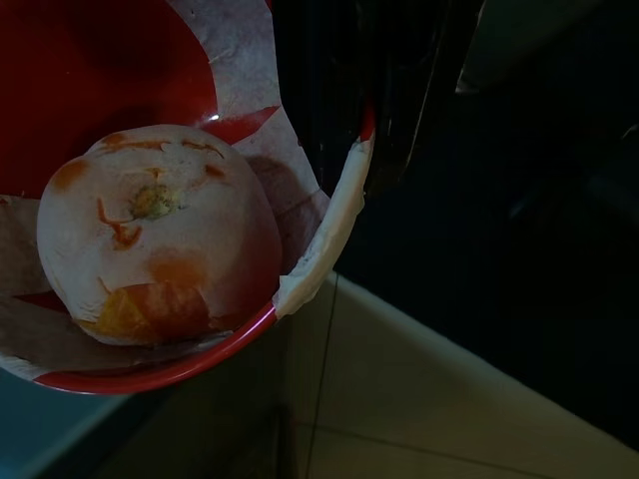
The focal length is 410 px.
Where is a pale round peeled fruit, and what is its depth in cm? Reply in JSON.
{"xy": [159, 234], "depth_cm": 9.2}
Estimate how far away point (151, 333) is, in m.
0.099
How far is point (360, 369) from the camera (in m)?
0.869
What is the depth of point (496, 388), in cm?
86.3
